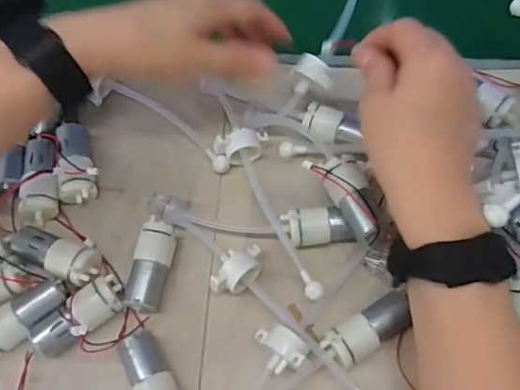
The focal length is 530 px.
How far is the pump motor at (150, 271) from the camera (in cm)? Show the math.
Opposite edges: (163, 221), (138, 312)
True size ≈ 6.6 cm
Apparent size = √((163 - 138)² + (312 - 221)²) = 94 px
Depth = focal length × true size / apparent size = 530 × 6.6 / 94 = 37.2 cm
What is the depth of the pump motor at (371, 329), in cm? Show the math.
Opposite edges: (325, 350), (406, 295)
True size ≈ 6.4 cm
Apparent size = √((406 - 325)² + (350 - 295)²) = 98 px
Depth = focal length × true size / apparent size = 530 × 6.4 / 98 = 34.6 cm
